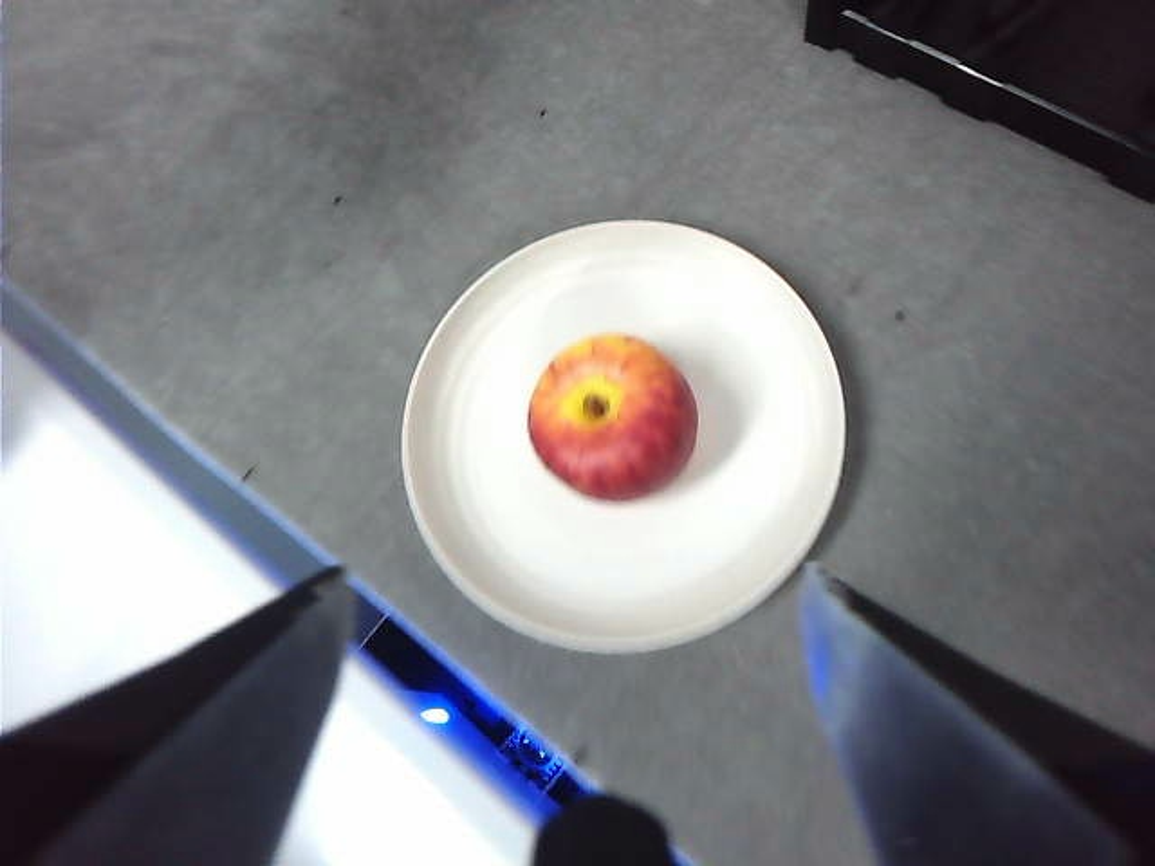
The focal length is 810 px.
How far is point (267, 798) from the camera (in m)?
0.102
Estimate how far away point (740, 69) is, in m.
0.422
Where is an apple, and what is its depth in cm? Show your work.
Pixel: (610, 405)
Endpoints: (554, 359), (672, 477)
Size in pixels = √((672 - 554)² + (477 - 359)²) = 167 px
True size ≈ 6.9 cm
Distance = focal length · true size / size in pixels = 810 · 6.9 / 167 = 33.5 cm
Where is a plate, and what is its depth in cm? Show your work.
Pixel: (580, 572)
Endpoints: (403, 436), (843, 436)
Size in pixels = 843 - 403 = 440 px
True size ≈ 19.8 cm
Distance = focal length · true size / size in pixels = 810 · 19.8 / 440 = 36.5 cm
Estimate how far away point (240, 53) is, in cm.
48.2
